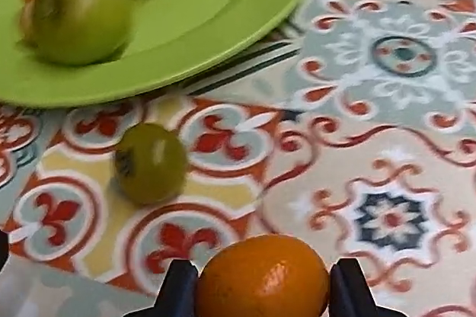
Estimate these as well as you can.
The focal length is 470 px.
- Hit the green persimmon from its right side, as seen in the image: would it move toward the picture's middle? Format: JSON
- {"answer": "no"}
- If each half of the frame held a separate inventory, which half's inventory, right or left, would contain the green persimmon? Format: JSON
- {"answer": "left"}
